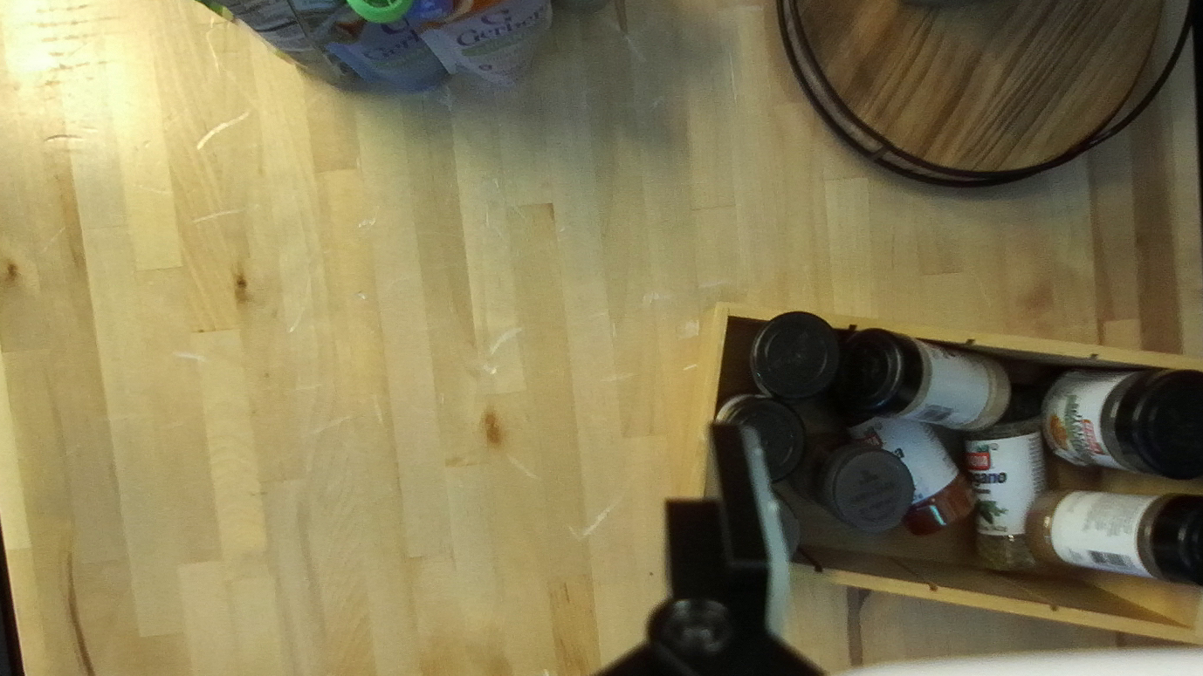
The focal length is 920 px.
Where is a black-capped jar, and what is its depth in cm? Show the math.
Pixel: (1133, 419)
Opposite edges: (1140, 472), (1141, 369)
Apparent size = √((1141 - 1140)² + (472 - 369)²) = 103 px
Actual size ≈ 5.2 cm
Distance = focal length × actual size / apparent size = 920 × 5.2 / 103 = 46.4 cm
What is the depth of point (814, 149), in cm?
57.0
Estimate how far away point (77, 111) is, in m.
0.547
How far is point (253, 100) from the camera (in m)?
0.551
